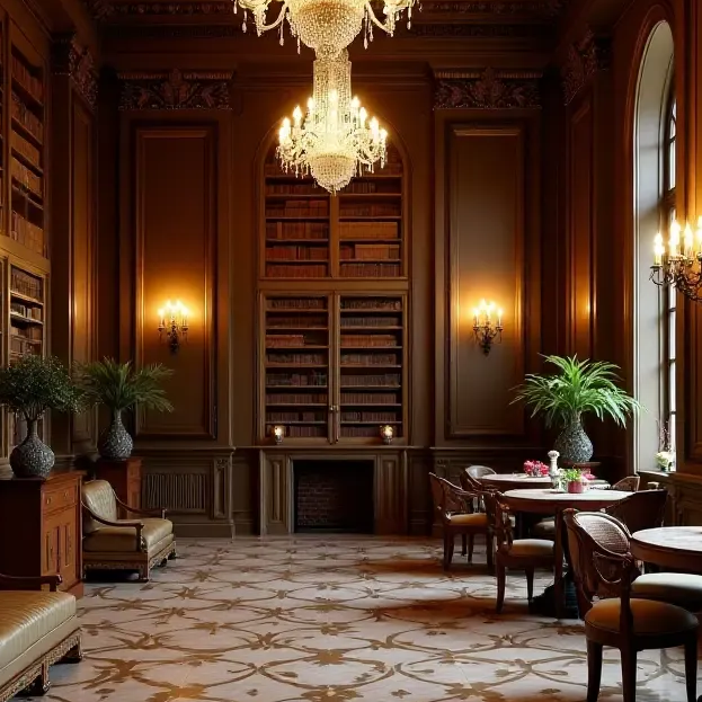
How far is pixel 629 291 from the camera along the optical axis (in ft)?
34.3

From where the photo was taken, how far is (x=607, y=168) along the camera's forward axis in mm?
11086

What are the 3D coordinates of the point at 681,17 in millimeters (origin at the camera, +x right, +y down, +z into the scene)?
(2453, -2476, 8583)

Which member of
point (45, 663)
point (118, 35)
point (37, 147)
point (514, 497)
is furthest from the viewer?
point (118, 35)

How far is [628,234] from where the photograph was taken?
1052 cm

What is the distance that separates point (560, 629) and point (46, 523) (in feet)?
11.7

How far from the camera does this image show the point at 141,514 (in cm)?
1100

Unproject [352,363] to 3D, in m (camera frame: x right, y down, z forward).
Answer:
(0.01, 0.13, 13.11)

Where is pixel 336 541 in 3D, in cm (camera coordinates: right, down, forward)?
(-16, 200, 1250)

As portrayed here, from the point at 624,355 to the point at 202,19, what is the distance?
5908mm

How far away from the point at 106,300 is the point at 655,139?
6102mm

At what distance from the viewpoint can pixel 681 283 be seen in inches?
318

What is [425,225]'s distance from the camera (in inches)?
515

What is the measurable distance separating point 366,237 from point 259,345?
1.71 metres

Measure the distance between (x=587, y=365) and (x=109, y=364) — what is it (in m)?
4.65

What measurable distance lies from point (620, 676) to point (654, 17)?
18.6 ft

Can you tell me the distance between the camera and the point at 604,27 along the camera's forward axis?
36.8 ft

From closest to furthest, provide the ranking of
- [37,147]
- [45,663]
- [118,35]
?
1. [45,663]
2. [37,147]
3. [118,35]

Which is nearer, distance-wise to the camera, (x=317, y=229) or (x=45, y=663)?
(x=45, y=663)

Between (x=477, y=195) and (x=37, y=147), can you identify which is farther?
(x=477, y=195)

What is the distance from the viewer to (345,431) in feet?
43.0

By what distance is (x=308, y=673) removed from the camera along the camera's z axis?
6.58 m

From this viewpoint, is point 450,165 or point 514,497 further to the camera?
point 450,165
